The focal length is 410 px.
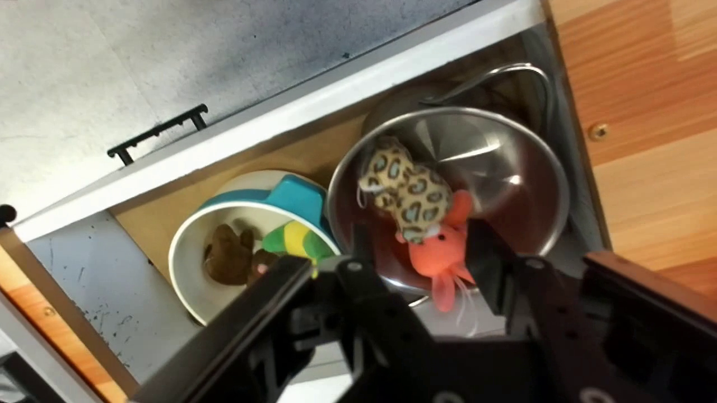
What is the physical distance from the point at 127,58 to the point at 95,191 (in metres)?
0.662

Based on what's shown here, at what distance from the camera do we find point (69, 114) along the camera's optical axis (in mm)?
860

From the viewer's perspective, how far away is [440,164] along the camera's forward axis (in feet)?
0.911

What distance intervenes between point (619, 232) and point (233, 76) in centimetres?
72.6

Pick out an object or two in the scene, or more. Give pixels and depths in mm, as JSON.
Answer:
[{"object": "leopard-spotted plushy", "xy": [411, 190], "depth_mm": 250}, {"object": "green-yellow plushy", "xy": [291, 238], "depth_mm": 289}, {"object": "steel pot", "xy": [552, 162], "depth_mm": 200}, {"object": "brown plushy", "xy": [227, 255], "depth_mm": 299}, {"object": "pink plushy", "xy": [439, 257], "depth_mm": 257}]

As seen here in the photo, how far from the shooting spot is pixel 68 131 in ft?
2.884

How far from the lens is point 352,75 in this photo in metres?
0.193

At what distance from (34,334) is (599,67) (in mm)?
360

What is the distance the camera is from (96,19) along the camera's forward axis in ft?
2.484

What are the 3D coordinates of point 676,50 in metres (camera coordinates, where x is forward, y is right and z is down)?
(0.152, 0.118, -0.056)

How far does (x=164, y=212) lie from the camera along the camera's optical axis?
1.082ft

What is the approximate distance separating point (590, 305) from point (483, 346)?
47mm

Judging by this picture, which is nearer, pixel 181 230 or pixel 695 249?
pixel 695 249

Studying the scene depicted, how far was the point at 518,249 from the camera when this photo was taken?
0.248 metres

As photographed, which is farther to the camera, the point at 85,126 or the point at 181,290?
the point at 85,126

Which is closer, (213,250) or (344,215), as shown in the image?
(344,215)

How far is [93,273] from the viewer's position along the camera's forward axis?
30.3 cm

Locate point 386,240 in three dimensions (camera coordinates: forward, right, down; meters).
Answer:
(0.272, 0.019, 0.026)
